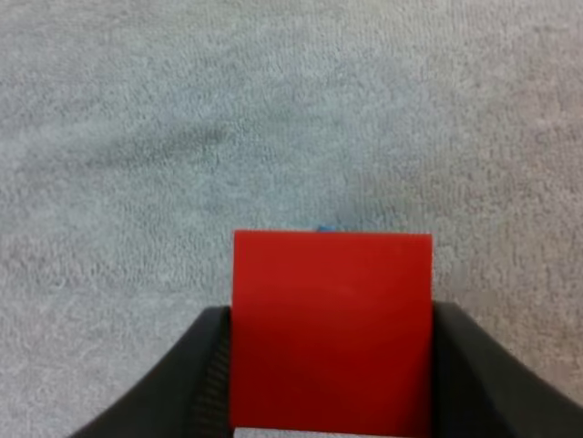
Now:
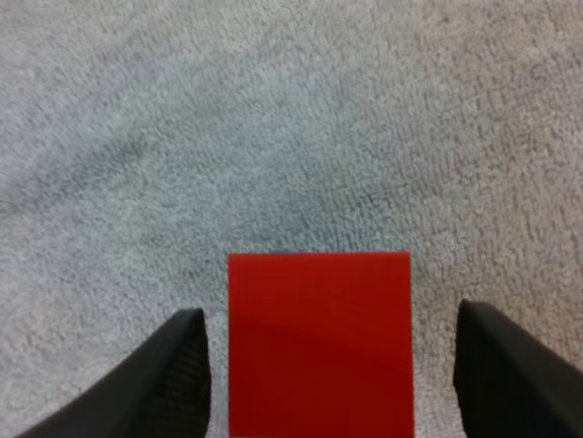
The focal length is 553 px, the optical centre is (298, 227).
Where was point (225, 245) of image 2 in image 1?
[271, 224]
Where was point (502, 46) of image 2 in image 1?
[517, 113]
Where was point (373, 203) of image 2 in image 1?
[395, 213]
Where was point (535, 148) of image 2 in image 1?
[529, 195]
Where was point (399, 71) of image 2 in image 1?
[434, 117]
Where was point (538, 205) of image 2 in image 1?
[524, 240]
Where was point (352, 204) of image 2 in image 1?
[378, 211]
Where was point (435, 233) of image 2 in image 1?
[440, 245]
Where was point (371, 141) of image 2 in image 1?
[402, 165]
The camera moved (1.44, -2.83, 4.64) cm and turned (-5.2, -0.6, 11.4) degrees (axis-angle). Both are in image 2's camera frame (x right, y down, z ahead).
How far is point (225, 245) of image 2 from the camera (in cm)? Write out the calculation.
Match in image 1: (271, 224)
Lens distortion: small
Corrected for the turn = (271, 224) rotated by (5.2, 0.6, -11.4) degrees = (272, 179)
Shift in y = 179 − 245 = -66 px
Pixels from centre = 179 − 227 = -48 px
Depth = (focal length × move down − pixels from centre × move ahead) ÷ shift = (553 × (-2.83) − (-48) × 4.64) ÷ (-66) = (-1564.99 − (-222.72)) ÷ (-66) = -1342.27 ÷ (-66) = 20.3 cm
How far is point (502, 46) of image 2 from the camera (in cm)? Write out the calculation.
Match in image 1: (517, 113)
Lens distortion: small
Corrected for the turn = (517, 113) rotated by (5.2, 0.6, -11.4) degrees = (497, 16)
Shift in y = 16 − 46 = -30 px
Pixels from centre = 16 − 227 = -211 px
Depth = (focal length × move down − pixels from centre × move ahead) ÷ shift = (553 × (-2.83) − (-211) × 4.64) ÷ (-30) = (-1564.99 − (-979.04)) ÷ (-30) = -585.95 ÷ (-30) = 19.5 cm
